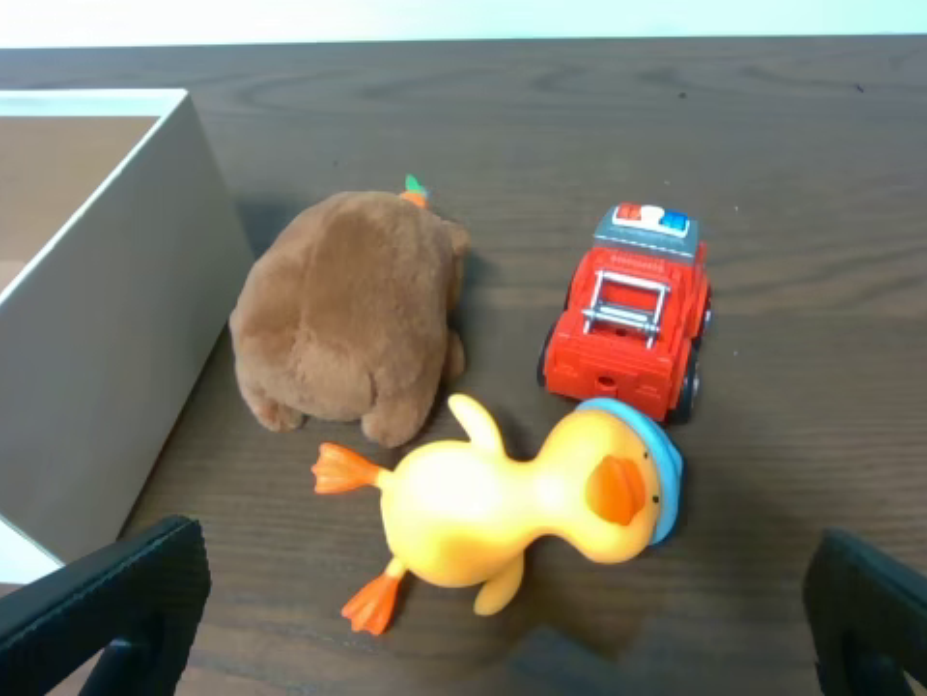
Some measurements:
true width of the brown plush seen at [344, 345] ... 8.1 cm
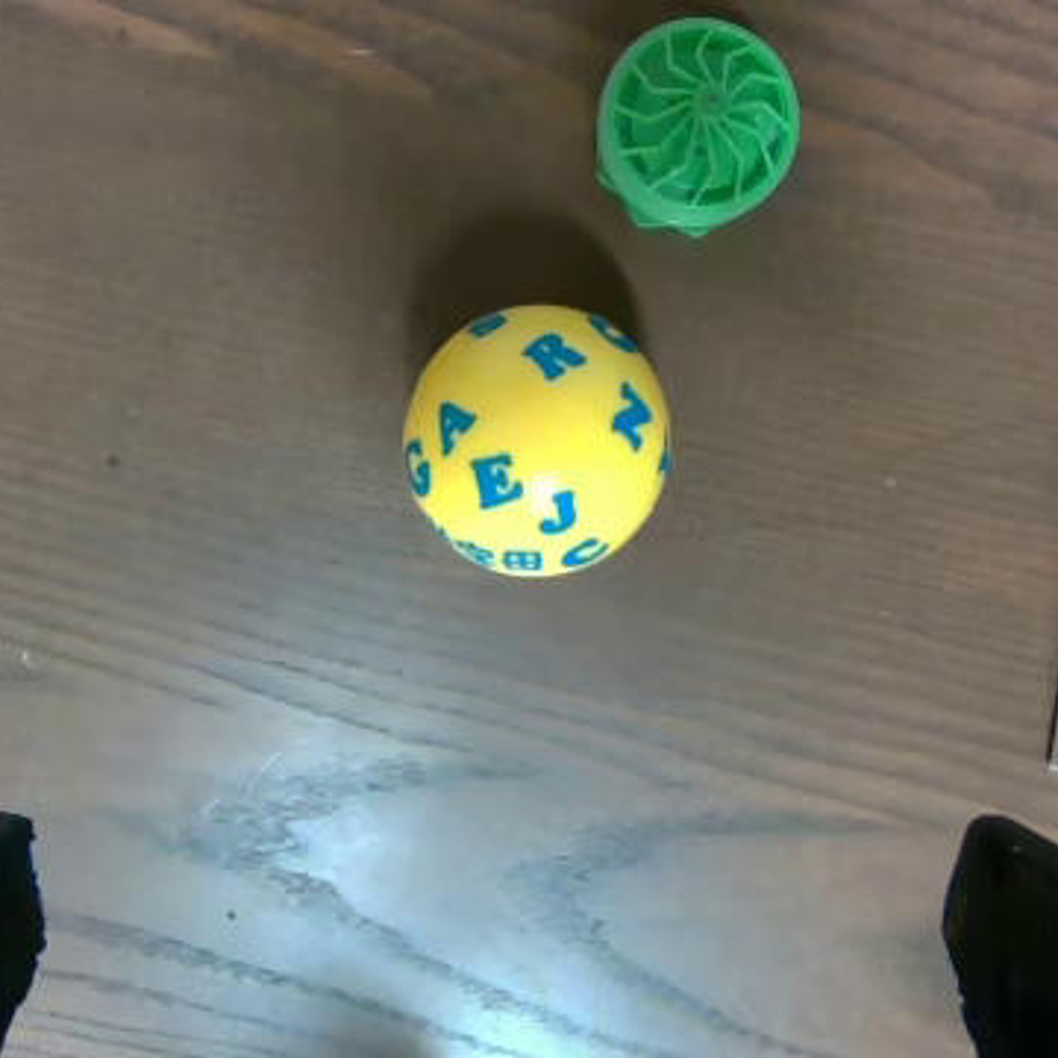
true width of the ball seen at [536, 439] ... 6.0 cm
